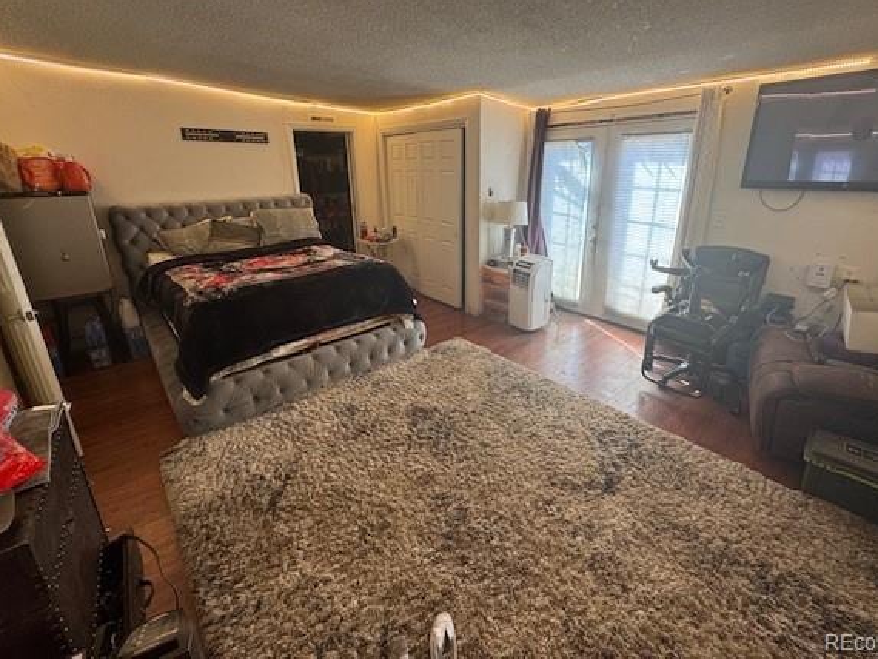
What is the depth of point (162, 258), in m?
3.339
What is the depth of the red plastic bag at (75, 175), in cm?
281.1
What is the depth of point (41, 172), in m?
2.686
